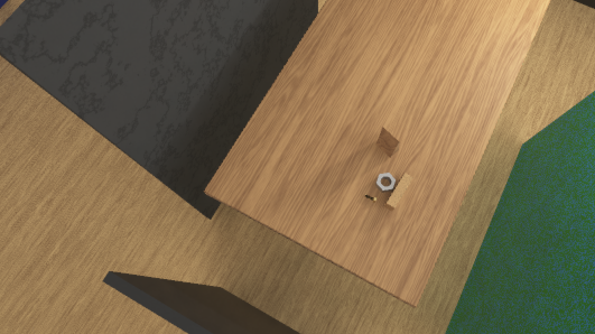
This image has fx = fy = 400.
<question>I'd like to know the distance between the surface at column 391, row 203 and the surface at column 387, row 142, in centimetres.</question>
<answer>13</answer>
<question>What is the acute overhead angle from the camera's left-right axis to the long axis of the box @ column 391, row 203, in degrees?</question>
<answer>56</answer>
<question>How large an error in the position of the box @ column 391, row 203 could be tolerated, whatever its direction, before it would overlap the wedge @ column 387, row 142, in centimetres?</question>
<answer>5</answer>
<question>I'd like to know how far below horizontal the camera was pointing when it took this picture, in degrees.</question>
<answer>72</answer>
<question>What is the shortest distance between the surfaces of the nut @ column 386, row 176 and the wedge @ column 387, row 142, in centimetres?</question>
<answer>4</answer>
